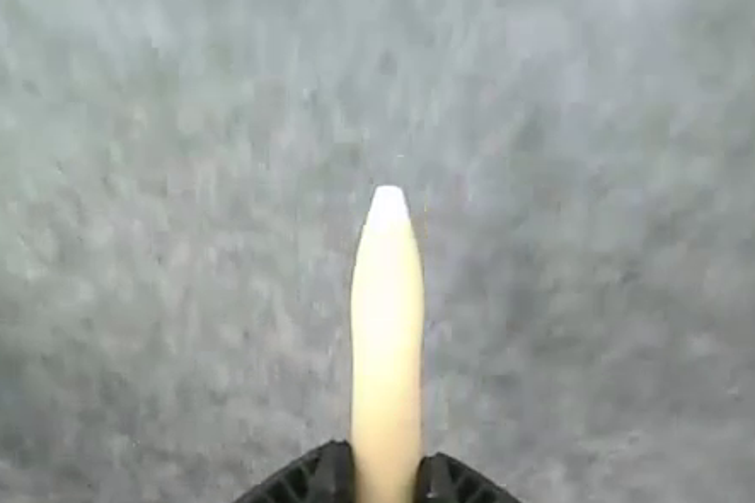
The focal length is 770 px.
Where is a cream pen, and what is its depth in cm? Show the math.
Pixel: (387, 331)
Edges: (355, 471), (417, 471)
Span in the image = 417 − 355 = 62 px
Actual span ≈ 1.0 cm
Distance = focal length × actual span ÷ span in the image = 770 × 1.0 ÷ 62 = 12.4 cm
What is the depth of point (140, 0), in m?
0.17
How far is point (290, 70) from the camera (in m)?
0.17
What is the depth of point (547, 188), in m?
0.18
